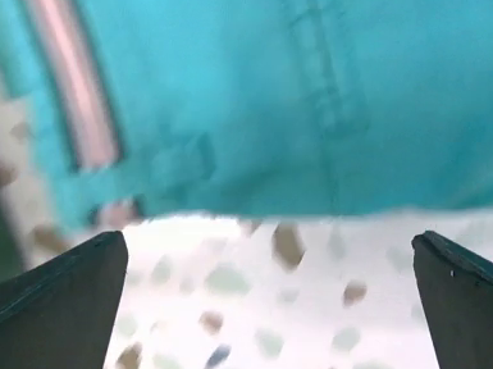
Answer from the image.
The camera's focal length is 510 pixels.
What's the forward offset of the underwear from the fingertips along the tool axis?
5.3 cm more.
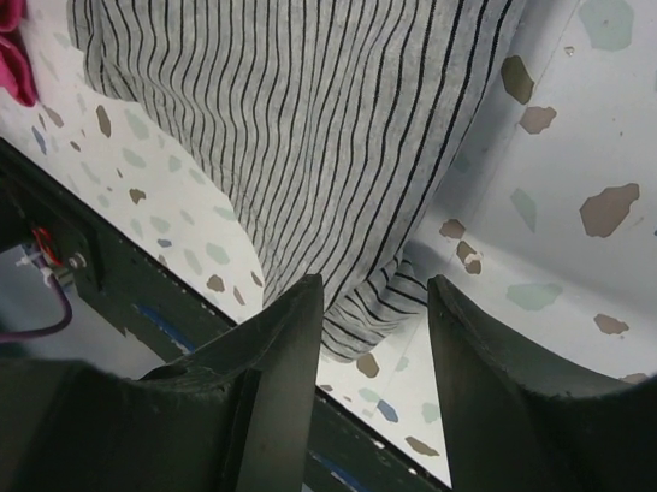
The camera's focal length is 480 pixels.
What's the forward offset of the striped cloth seen at (315,63) from the fingertips along the tool axis?
6.2 cm more.
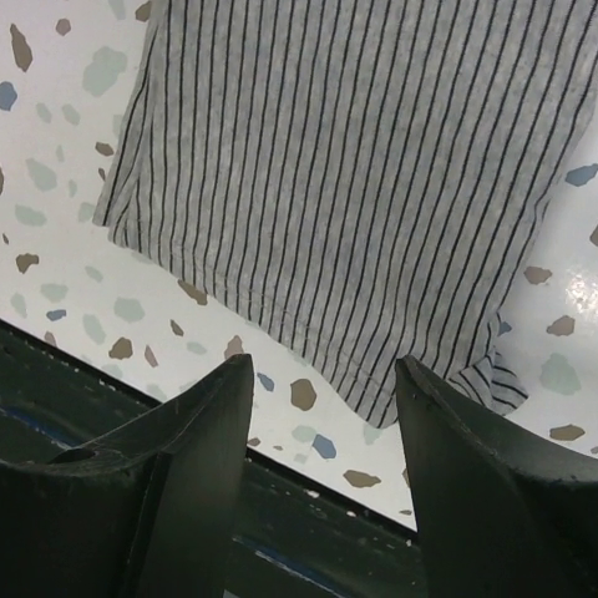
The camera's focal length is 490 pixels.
What's the forward offset of the striped cloth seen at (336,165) from the fingertips along the tool axis?
9.1 cm more.
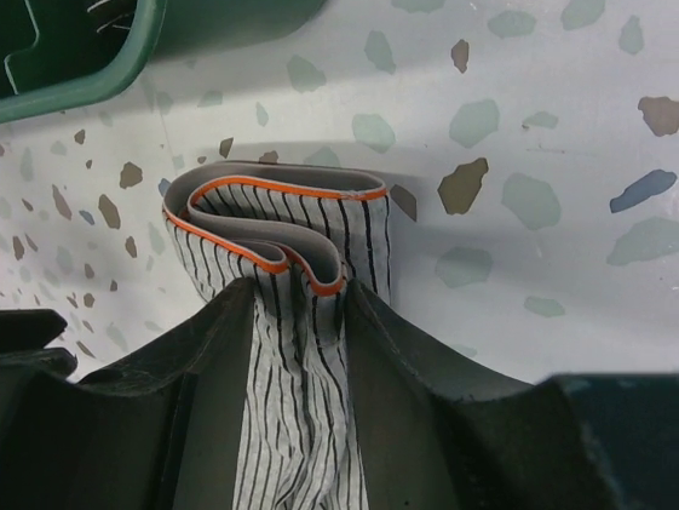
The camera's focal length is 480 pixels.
What's the forward offset of the striped cloth seen at (295,228) from the fingertips along the tool axis?
1.3 cm more.
